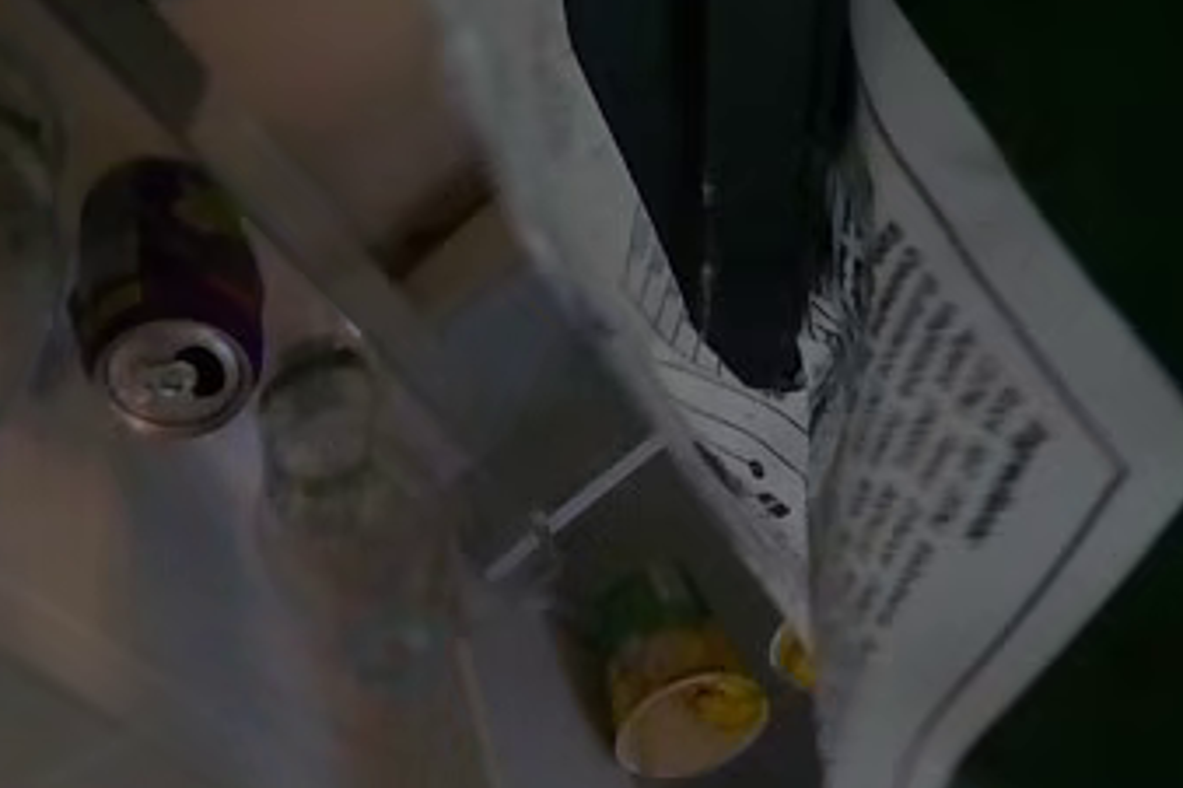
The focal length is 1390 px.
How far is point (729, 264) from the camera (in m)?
0.081
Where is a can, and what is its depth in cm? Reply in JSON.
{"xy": [166, 302], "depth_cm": 46.0}
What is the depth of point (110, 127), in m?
0.489
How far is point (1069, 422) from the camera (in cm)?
6.3
